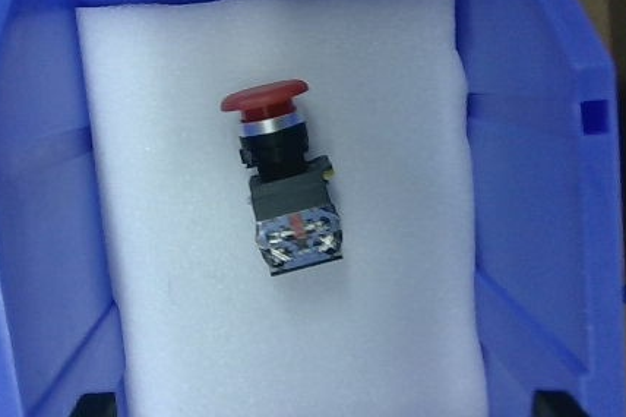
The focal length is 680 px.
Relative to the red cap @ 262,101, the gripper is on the right.
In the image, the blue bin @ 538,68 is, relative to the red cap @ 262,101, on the right.
